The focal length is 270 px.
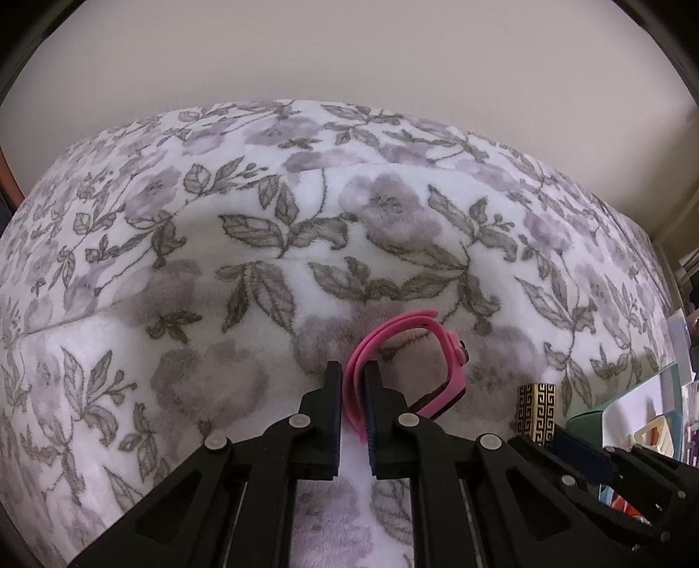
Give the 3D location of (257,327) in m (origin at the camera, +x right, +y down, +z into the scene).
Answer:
(-0.047, 0.014, 0.132)

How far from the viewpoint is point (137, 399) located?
0.11 meters

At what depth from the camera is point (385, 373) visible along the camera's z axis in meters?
0.13

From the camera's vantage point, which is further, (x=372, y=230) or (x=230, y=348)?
(x=372, y=230)

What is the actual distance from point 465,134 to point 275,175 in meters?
0.23

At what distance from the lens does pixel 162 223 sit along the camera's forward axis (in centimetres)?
16.0

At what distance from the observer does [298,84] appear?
0.25 m

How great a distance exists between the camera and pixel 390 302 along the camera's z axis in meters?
0.14

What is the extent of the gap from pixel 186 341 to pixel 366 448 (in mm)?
107

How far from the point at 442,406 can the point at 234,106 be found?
376 millimetres

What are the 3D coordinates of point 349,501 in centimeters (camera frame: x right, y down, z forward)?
(0.0, 9.2, 9.8)

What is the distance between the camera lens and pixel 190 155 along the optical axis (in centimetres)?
20.0

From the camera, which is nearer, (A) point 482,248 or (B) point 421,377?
(B) point 421,377

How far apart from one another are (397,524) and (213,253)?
0.597 feet

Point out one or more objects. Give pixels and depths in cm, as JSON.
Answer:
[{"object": "floral bed", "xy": [175, 262], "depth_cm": 14.5}, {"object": "pink watch", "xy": [437, 363], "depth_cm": 13.1}]

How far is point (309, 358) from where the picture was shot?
12.8 cm

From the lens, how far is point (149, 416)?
10.3 centimetres

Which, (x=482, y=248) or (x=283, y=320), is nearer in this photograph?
(x=283, y=320)
